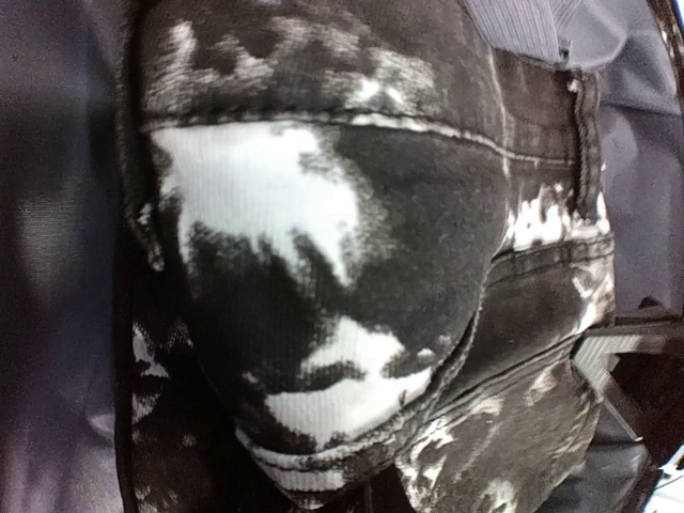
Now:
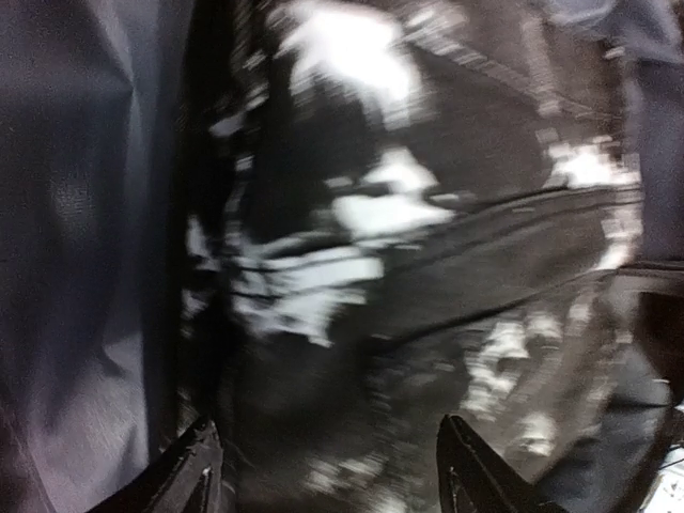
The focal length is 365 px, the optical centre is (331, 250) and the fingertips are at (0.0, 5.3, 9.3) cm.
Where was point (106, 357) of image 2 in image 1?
[91, 432]
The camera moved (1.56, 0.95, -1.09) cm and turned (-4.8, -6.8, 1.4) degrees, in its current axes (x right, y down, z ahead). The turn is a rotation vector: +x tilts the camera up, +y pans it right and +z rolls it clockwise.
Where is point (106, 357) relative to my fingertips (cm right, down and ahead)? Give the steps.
Match in image 1: (91, 432)
Lens distortion: too large to triangulate
Depth ≈ 12.5 cm
Right of the camera ≈ -9.2 cm
Down from the camera ≈ 4.4 cm
From the fingertips = (right, down, depth) − fingertips = (-9.2, 4.4, 12.5) − (0.0, 5.3, 9.3) = (-9.2, -0.9, 3.2) cm
Between the fingers? no
